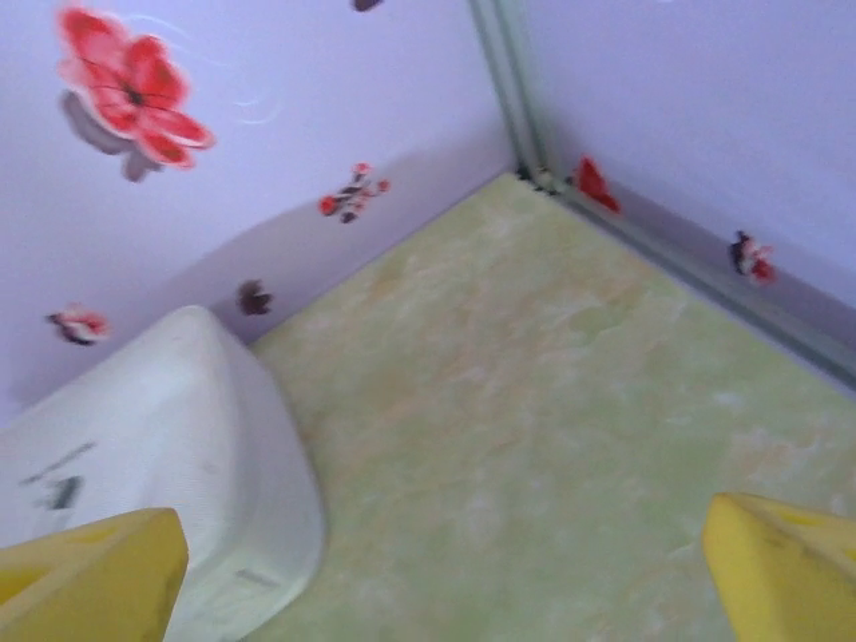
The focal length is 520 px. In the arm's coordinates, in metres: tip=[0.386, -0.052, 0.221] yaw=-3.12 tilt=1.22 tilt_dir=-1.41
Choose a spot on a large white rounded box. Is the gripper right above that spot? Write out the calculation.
Large white rounded box: at (149, 456)
Going straight down, the gripper lands: below the picture
Offset right in the picture ≈ -0.231 m
Offset up in the picture ≈ 0.122 m
Picture right, in the arm's axes = (cos(yaw), sin(yaw)) = (cos(-3.12), sin(-3.12)) = (-1.000, -0.022)
Picture up, in the arm's axes = (-sin(yaw), cos(yaw)) = (0.022, -1.000)
Move = offset right × picture right + offset up × picture up = -0.231 × (-1.000, -0.022) + 0.122 × (0.022, -1.000) = (0.234, -0.117) m
Goal = tip + move = (0.386, -0.052) + (0.234, -0.117) = (0.620, -0.169) m
Distance to move = √(0.234² + (-0.117)²) = 0.262 m
Lined up (within 0.02 m)? 0.262 ≥ 0.02, so no
